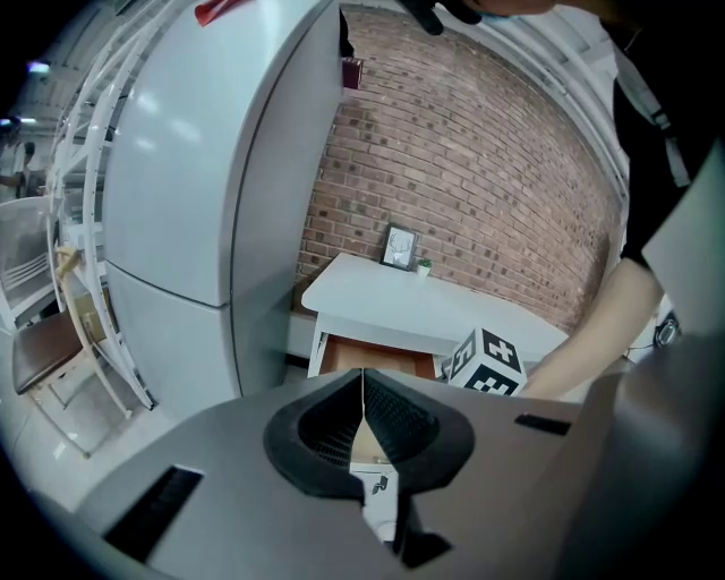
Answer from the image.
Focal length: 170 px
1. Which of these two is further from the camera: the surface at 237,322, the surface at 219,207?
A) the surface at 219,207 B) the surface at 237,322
B) the surface at 237,322
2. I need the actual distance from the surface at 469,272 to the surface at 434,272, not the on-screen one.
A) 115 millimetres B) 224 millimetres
B) 224 millimetres
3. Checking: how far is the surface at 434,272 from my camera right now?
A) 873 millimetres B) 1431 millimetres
A) 873 millimetres
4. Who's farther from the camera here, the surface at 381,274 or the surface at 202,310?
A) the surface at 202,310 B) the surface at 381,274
B) the surface at 381,274
